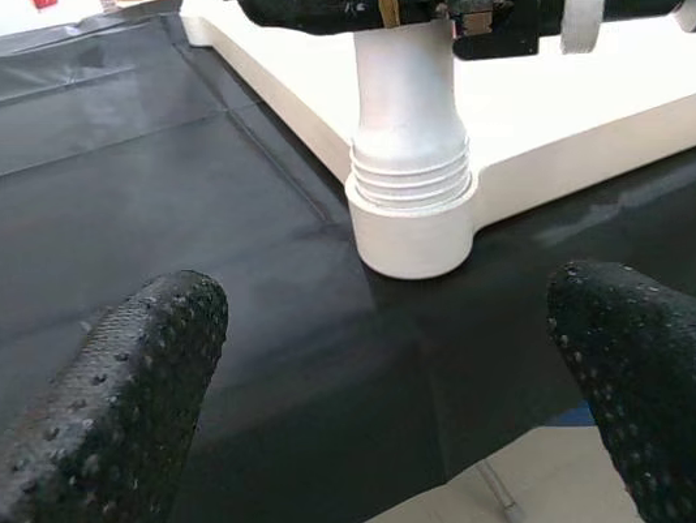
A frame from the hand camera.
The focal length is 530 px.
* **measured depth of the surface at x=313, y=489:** 19.8 cm
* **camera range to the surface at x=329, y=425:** 19.3 cm
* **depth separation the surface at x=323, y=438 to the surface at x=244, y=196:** 10.9 cm
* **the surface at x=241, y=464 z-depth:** 18.7 cm
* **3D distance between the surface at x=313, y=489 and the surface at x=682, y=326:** 15.9 cm
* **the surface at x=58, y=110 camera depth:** 44.9 cm
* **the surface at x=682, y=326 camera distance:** 7.1 cm
